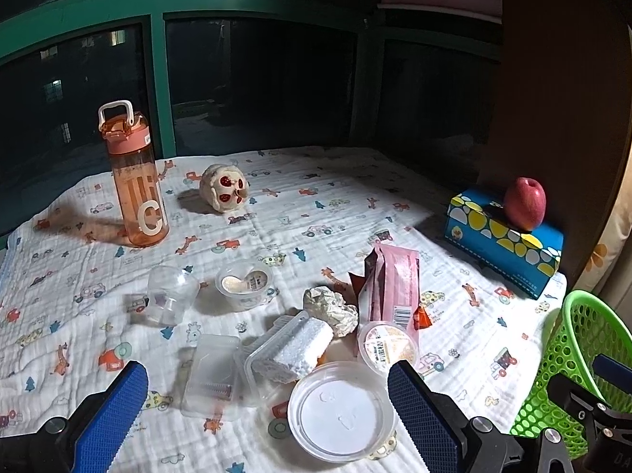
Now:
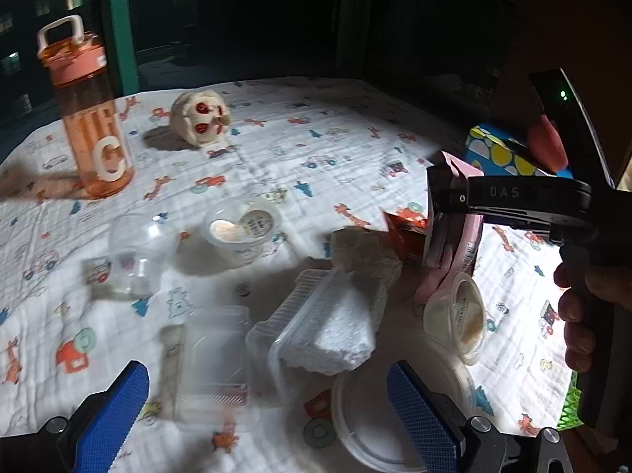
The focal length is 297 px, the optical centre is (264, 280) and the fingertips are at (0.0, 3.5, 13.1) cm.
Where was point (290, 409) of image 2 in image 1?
[261, 409]
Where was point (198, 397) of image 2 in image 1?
[198, 395]
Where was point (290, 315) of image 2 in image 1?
[263, 342]
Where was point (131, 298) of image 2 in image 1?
[160, 325]
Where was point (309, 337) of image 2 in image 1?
[271, 355]
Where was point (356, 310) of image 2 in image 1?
[304, 341]
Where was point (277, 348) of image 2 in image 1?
[250, 361]
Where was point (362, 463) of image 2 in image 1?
[308, 453]
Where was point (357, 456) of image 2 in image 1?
[305, 447]
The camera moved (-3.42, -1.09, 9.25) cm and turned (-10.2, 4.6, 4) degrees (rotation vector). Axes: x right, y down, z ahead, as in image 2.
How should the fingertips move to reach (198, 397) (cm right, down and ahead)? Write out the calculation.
In image 1: (198, 395)
Lens distortion: small
With the camera's turn undone = (198, 395) rotated by (10.2, -4.6, -4) degrees = (183, 344)
Shift in y = 344 − 397 = -53 px
Pixels from centre = 344 − 280 = 64 px
Depth = (focal length × move down − pixels from centre × move ahead) / shift = (297 × (-1.09) − 64 × 9.25) / (-53) = (-323.73 − 592) / (-53) = -915.73 / (-53) = 17.3 cm
Right of the camera ≈ -4.2 cm
Down from the camera ≈ 7.4 cm
From the fingertips = (right, down, depth) − fingertips = (-4.2, 7.4, 17.3) − (0.0, 3.5, 13.1) = (-4.2, 3.9, 4.2) cm
Between the fingers? no
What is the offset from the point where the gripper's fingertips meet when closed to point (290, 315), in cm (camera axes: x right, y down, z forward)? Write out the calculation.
In image 1: (263, 342)
Lens distortion: small
With the camera's turn undone = (263, 342) rotated by (10.2, -4.6, -4) degrees = (242, 289)
Shift in x = 242 − 290 = -48 px
Pixels from centre = 242 − 264 = -22 px
Depth = (focal length × move right − pixels from centre × move ahead) / shift = (297 × (-3.42) − (-22) × 9.25) / (-48) = (-1015.74 − (-203.5)) / (-48) = -812.24 / (-48) = 16.9 cm
Right of the camera = (x − centre x) × depth / focal length = (290 − 264) × 16.9 / 297 = 1.5 cm
Down from the camera = (y − centre y) × depth / focal length = (315 − 280) × 16.9 / 297 = 2.0 cm
From the fingertips = (right, down, depth) − fingertips = (1.5, 2.0, 16.9) − (0.0, 3.5, 13.1) = (1.5, -1.5, 3.8) cm
Between the fingers? no
